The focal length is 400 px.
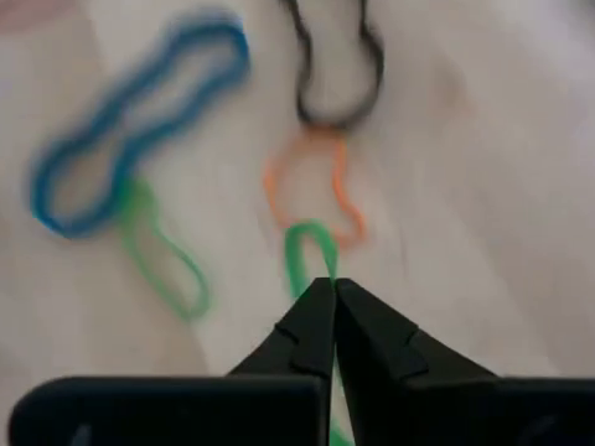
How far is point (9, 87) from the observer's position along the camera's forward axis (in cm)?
24.1

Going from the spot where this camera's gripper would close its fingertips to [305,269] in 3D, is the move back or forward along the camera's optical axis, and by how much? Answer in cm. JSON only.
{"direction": "forward", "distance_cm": 8.7}

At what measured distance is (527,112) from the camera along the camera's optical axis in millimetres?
225

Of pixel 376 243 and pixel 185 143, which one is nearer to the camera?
pixel 376 243

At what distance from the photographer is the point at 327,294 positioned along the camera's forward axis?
9.4cm

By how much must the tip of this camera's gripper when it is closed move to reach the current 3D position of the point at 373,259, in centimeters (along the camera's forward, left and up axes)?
(8.8, -2.8, 0.1)

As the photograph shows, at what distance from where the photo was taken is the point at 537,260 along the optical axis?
19.5cm

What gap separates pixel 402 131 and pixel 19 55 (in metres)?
0.241

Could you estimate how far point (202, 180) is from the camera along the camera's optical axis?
215mm

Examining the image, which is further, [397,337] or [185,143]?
[185,143]

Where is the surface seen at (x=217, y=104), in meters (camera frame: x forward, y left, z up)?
(0.233, 0.046, 0.068)

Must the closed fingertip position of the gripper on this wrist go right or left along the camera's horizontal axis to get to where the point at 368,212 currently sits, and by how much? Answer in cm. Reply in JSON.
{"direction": "right", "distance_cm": 2.7}

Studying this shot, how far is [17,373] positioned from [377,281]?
171mm

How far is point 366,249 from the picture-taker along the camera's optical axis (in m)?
0.199

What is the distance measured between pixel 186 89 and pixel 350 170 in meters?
0.108

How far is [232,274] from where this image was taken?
0.196m

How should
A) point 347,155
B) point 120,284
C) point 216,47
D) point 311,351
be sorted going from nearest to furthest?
point 311,351
point 120,284
point 347,155
point 216,47

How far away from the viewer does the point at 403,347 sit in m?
0.068

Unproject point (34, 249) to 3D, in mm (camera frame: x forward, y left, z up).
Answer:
(203, 135, -14)

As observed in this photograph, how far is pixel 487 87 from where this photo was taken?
23.2cm

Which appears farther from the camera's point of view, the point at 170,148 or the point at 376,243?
the point at 170,148

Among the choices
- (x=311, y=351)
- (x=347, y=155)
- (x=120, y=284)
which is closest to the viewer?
(x=311, y=351)

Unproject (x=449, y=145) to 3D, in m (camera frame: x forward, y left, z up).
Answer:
(0.219, -0.082, 0.042)

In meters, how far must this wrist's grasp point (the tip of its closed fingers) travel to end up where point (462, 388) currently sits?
0.068

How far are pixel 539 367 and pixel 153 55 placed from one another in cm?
26.7

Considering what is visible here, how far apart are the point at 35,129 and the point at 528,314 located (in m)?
0.278

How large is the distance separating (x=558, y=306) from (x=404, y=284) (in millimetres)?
71
